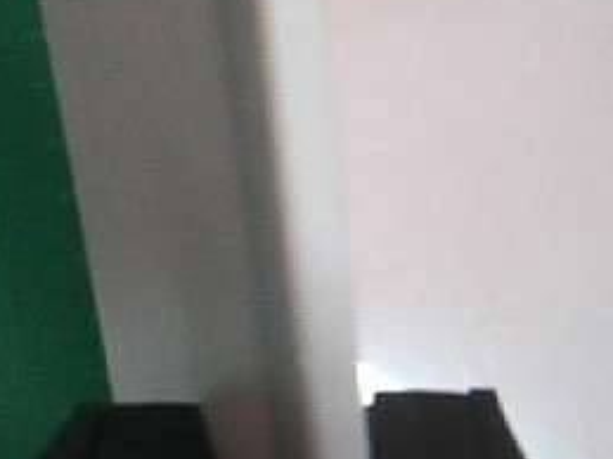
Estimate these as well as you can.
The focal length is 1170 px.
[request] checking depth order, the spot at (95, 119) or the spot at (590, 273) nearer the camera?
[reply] the spot at (95, 119)
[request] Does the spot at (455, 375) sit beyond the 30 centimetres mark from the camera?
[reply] no
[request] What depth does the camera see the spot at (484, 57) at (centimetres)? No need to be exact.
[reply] 20 centimetres
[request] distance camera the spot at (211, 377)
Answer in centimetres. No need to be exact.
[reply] 11 centimetres
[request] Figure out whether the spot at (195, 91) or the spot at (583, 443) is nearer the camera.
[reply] the spot at (195, 91)
